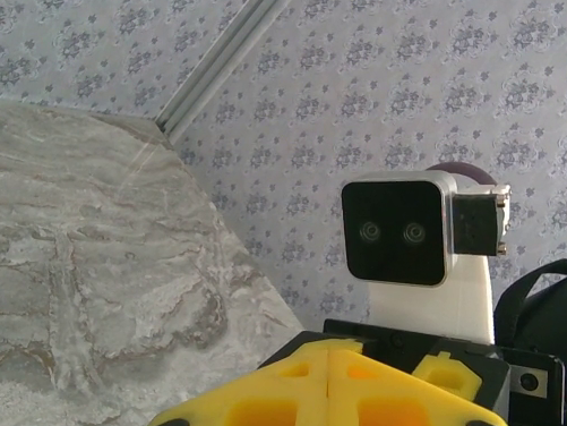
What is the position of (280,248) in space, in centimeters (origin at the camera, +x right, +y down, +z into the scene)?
(-0.5, 6.4, 80.3)

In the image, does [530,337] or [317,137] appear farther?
[317,137]

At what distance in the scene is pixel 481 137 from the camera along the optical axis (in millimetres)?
629

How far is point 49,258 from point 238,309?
0.27m

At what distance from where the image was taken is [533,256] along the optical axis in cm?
60.6

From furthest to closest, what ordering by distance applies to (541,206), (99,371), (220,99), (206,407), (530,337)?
1. (220,99)
2. (541,206)
3. (99,371)
4. (530,337)
5. (206,407)

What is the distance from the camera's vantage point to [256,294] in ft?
2.38

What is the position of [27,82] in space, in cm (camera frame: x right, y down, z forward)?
(-36.4, -18.7, 65.0)

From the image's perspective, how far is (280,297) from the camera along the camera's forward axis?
77.1cm

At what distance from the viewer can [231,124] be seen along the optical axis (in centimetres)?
85.4

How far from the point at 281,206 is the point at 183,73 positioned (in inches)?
12.32

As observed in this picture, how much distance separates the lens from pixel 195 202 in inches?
30.70

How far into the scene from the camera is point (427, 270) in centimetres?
14.6

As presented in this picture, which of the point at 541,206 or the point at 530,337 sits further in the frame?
the point at 541,206

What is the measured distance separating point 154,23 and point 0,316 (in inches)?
19.01

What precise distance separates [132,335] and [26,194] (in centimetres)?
21.1

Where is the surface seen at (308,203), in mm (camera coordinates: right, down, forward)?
(44, -17, 774)

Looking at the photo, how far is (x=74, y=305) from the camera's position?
1.604 ft

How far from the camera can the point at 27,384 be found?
1.331 ft

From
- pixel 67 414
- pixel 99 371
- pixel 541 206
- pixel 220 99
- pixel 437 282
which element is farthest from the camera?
pixel 220 99

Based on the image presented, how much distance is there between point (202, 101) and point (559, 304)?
79.6 centimetres

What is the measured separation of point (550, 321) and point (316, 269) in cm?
59.2

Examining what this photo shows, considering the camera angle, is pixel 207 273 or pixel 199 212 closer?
pixel 207 273
